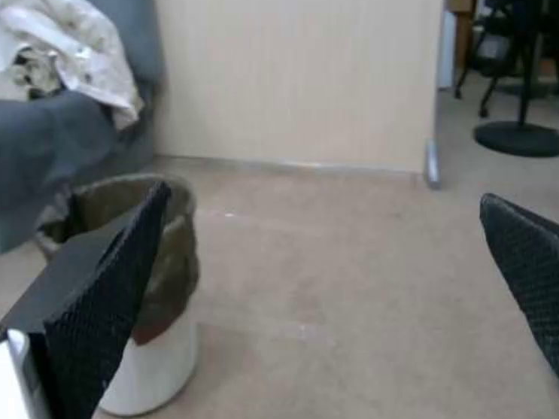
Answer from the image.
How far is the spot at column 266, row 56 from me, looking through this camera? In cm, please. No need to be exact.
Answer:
approx. 147 centimeters
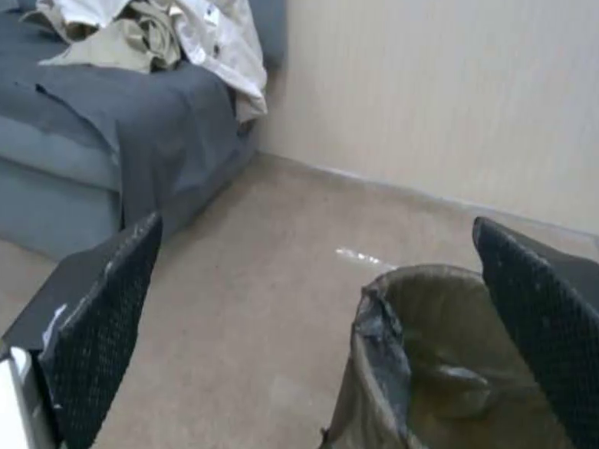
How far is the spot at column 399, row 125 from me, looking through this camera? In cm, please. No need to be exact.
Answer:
approx. 126 centimeters
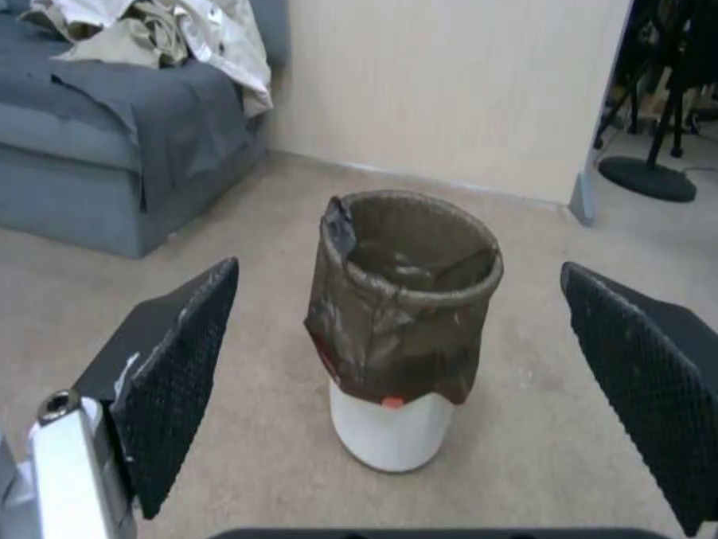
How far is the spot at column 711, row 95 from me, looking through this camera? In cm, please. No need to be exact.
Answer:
approx. 302 centimeters
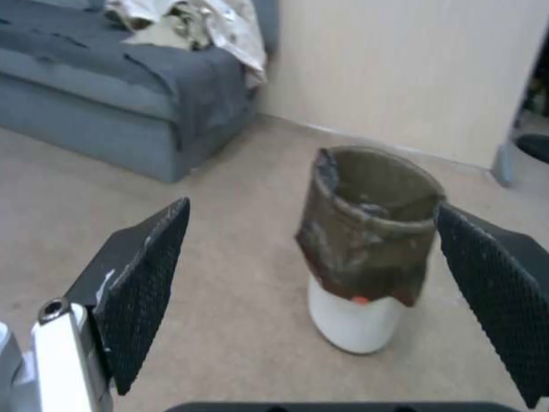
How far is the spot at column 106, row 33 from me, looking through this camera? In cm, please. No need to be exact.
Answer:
approx. 109 centimeters
